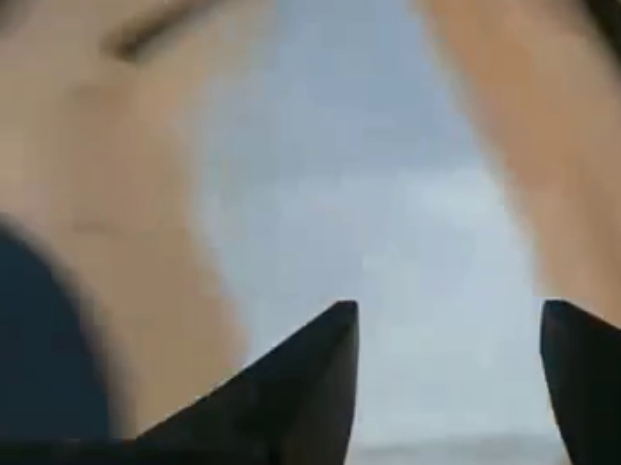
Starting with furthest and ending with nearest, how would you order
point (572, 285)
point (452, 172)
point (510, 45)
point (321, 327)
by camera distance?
point (510, 45) > point (452, 172) > point (572, 285) > point (321, 327)

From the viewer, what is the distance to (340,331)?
3.51 inches

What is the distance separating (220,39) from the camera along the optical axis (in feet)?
1.25

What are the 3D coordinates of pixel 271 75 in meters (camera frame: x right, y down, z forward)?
(-0.023, -0.098, 0.363)

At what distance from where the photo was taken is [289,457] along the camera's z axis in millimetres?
62

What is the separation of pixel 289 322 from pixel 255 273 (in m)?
0.03

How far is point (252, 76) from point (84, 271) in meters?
0.15

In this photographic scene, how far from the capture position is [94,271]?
0.31 m

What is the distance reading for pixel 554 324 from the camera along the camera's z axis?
0.306ft

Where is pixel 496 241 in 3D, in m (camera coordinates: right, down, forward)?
(0.100, 0.005, 0.297)

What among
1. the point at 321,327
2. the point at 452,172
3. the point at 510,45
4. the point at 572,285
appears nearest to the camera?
the point at 321,327

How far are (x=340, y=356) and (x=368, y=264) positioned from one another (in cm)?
21.5

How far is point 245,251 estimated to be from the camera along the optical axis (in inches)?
12.16

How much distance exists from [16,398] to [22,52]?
224mm

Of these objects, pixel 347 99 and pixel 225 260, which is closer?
pixel 225 260

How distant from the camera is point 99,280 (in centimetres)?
30.9

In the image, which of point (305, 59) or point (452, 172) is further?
point (305, 59)

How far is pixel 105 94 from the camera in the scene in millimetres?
367

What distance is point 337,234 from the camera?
1.010 feet

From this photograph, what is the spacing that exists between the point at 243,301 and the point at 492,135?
0.563 ft

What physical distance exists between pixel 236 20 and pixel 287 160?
119 millimetres

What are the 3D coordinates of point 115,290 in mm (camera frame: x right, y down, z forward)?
(-96, 29, 305)

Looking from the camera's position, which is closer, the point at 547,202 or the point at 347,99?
the point at 547,202
